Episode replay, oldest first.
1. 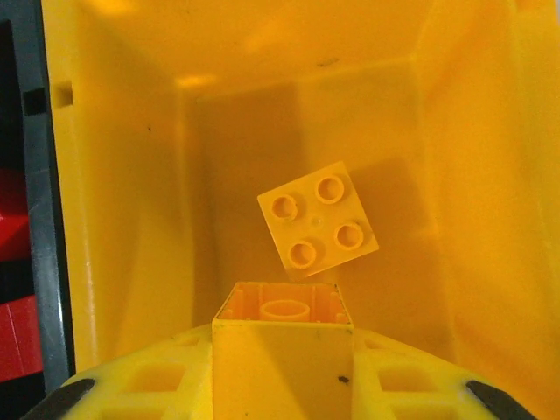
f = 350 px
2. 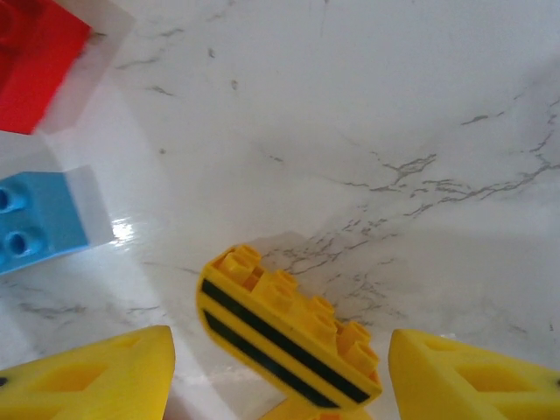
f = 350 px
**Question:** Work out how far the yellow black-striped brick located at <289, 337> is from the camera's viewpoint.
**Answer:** 10.0 cm

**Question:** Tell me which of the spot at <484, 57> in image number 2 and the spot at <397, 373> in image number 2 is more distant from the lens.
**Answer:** the spot at <484, 57> in image number 2

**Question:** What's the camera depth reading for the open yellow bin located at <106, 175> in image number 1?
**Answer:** 9.7 cm

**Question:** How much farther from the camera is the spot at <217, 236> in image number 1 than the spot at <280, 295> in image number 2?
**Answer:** 5.4 cm

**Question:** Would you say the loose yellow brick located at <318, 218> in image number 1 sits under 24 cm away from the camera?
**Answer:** yes

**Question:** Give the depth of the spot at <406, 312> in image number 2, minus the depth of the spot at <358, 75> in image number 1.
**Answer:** -2.3 cm

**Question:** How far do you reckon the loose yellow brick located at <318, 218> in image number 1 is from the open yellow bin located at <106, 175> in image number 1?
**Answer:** 6.5 cm

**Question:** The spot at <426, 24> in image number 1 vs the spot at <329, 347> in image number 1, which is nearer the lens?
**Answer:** the spot at <329, 347> in image number 1

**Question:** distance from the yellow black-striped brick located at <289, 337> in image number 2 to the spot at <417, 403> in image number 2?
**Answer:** 3.8 cm

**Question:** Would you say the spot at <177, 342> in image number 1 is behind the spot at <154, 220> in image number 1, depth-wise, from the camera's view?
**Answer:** no

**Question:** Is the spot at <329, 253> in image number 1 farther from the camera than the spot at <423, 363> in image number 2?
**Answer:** yes

